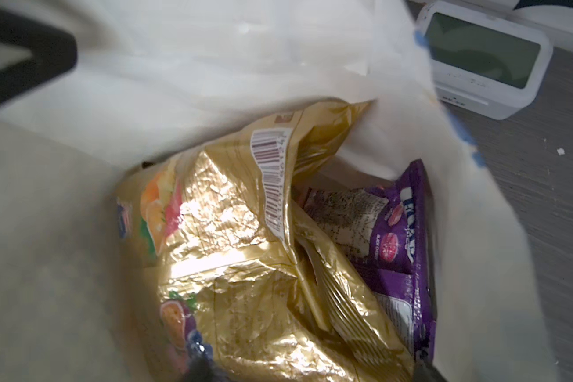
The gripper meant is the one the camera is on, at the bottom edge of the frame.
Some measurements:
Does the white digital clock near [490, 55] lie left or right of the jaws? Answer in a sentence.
With the gripper as reference, the white digital clock near [490, 55] sits to the right.
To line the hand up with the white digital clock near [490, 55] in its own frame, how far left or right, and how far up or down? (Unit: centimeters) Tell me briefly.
You'd move 17.6 cm to the right and 8.0 cm up.
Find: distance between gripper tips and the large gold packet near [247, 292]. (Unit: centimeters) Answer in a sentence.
The gap between the jaw tips and the large gold packet near [247, 292] is about 7.7 cm.
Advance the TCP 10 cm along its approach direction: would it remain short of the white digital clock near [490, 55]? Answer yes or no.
yes
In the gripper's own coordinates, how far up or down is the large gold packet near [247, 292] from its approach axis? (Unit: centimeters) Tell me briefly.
You'd move 2.4 cm down.
